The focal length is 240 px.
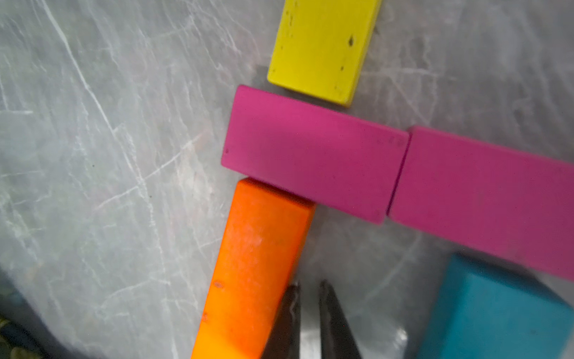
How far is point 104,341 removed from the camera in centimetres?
13.9

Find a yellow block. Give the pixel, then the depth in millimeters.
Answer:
(328, 26), 70 millimeters

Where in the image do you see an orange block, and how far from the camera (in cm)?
(254, 278), 9.0 cm

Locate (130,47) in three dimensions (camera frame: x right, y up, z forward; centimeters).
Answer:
(-7.1, 5.6, 10.9)

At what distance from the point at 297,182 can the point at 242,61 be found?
0.052 meters

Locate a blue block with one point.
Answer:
[492,322]

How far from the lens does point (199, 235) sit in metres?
0.112

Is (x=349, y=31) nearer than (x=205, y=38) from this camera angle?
Yes

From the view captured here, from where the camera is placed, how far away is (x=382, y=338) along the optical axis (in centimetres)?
9.3

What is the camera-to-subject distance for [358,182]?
0.241 feet

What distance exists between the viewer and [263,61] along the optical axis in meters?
0.092

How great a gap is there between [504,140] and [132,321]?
0.179m

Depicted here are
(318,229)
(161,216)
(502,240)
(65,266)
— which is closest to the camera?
(502,240)

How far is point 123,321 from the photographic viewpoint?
133 millimetres

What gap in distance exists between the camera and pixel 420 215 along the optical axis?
7.0 cm

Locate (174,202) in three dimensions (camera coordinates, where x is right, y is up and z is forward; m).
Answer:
(-0.051, -0.010, 0.113)

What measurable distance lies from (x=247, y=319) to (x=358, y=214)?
0.057m

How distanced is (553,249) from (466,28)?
0.215ft

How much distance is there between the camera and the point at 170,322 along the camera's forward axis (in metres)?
0.124

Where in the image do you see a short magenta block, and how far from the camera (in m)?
(312, 155), 0.077 m

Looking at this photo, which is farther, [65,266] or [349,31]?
[65,266]
